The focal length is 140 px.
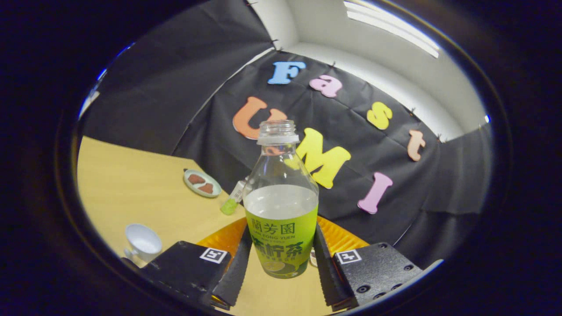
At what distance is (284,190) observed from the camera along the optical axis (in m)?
0.090

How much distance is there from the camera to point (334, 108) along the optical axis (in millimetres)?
790

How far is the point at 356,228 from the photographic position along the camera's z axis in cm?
64.8

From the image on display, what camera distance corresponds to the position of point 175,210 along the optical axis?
12.76 inches

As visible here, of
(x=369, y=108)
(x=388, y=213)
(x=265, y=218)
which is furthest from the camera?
(x=369, y=108)

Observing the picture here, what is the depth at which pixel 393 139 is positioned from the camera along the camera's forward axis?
0.713 metres

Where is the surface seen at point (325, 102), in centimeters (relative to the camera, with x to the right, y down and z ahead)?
(25.8, -42.9, 80.1)

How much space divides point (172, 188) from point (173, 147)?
580 mm

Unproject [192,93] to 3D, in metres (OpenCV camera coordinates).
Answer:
(-0.629, -0.531, 0.699)

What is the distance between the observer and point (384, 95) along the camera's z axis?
2.530ft

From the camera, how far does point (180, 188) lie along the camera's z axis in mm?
450

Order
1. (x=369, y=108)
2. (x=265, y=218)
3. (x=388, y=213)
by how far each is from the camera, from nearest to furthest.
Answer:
(x=265, y=218), (x=388, y=213), (x=369, y=108)

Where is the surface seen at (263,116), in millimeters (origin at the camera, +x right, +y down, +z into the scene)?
(-132, -307, 819)

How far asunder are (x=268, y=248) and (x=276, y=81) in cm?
105.2

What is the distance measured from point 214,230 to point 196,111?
898 mm

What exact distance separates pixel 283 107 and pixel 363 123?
520 millimetres

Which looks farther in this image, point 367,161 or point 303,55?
point 303,55

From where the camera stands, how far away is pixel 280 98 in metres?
0.838

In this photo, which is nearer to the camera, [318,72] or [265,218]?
[265,218]

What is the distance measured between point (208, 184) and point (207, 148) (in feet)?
1.035

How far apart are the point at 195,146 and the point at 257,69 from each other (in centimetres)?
83.0

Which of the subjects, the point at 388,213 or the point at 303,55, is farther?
the point at 303,55

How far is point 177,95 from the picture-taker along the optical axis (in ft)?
2.019
